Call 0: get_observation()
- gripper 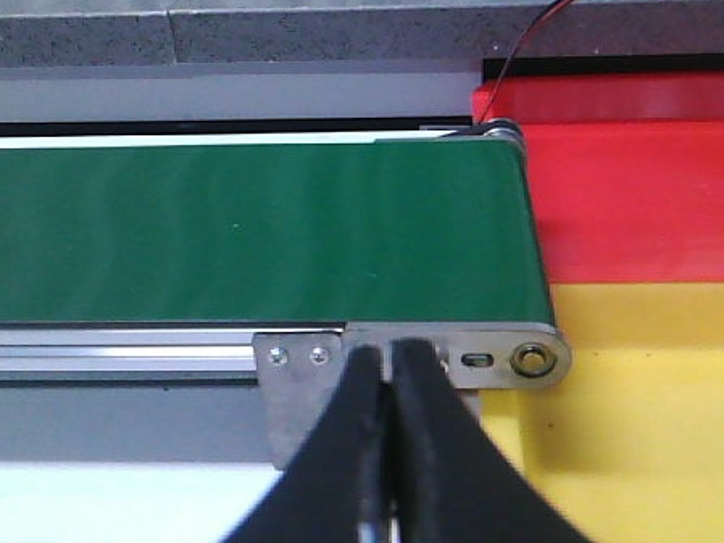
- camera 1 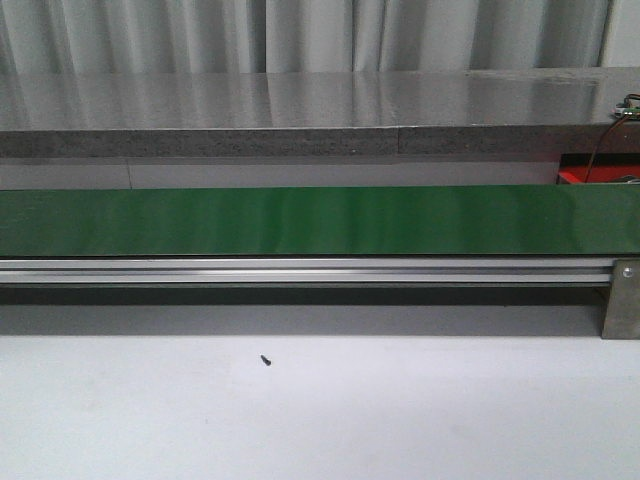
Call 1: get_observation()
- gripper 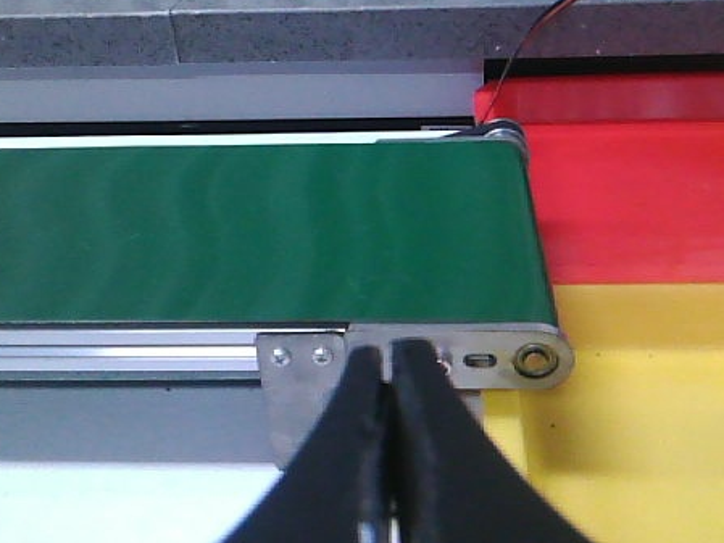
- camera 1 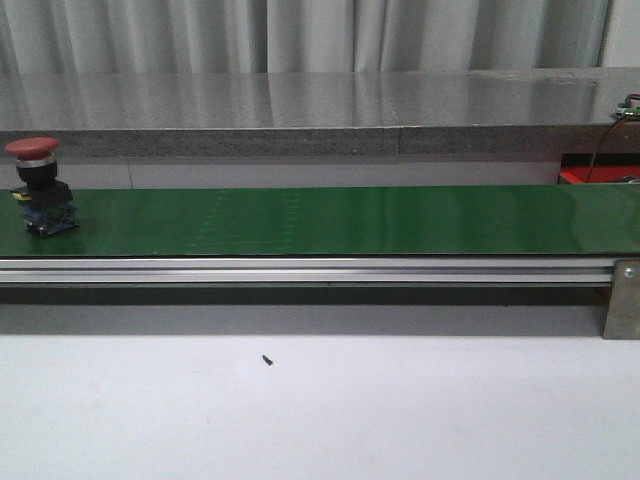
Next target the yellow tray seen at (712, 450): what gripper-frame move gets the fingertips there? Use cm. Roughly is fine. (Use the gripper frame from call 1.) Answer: Right: 13 cm, down: 14 cm and forward: 16 cm
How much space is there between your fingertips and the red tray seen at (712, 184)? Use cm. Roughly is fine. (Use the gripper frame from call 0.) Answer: Roughly 43 cm
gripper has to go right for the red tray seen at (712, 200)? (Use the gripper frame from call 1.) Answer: Yes
